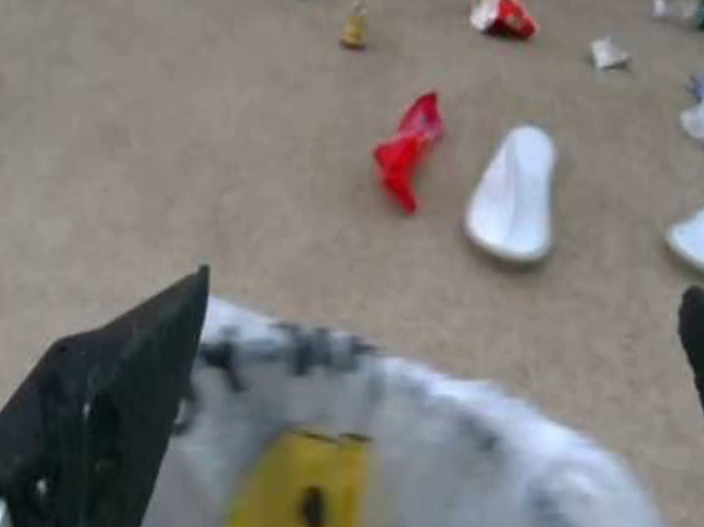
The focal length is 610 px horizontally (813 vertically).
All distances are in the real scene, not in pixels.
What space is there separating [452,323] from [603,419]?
0.558 feet

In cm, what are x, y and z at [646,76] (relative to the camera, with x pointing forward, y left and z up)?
(106.6, -53.2, 25.3)

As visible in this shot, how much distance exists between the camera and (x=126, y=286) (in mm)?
657

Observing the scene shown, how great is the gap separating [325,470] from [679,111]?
0.970m

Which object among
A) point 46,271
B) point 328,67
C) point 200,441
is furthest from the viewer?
point 328,67

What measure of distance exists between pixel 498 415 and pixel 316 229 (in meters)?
0.525

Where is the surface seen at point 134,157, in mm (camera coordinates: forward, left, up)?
(807, 276, 101)

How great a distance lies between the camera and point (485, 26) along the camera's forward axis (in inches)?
44.15

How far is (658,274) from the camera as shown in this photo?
2.345 ft

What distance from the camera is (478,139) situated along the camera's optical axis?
889mm

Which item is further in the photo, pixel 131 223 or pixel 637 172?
pixel 637 172

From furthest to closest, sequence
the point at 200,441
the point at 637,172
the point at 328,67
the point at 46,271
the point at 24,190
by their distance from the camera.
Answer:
the point at 328,67, the point at 637,172, the point at 24,190, the point at 46,271, the point at 200,441

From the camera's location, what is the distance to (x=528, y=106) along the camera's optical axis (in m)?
0.962

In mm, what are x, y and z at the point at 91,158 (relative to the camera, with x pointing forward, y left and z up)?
(800, 328, 99)

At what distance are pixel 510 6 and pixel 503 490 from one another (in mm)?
1002

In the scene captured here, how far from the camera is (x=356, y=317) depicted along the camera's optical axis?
645 millimetres

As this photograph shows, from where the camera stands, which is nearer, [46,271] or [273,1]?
[46,271]

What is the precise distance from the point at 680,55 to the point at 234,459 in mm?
1186

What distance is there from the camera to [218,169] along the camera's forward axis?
802 millimetres

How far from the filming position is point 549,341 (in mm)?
635

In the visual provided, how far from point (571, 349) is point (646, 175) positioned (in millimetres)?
339

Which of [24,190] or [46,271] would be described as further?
[24,190]

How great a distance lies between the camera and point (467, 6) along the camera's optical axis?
1207 mm
